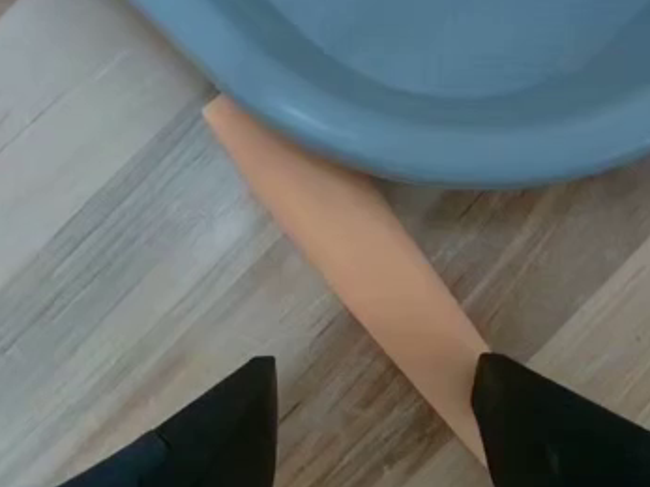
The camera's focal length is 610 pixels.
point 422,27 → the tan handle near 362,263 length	5.1 cm
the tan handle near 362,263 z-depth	12.3 cm
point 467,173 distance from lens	10.7 cm
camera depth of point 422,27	12.9 cm
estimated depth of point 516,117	11.3 cm
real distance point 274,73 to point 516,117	4.5 cm
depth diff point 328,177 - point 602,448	5.5 cm
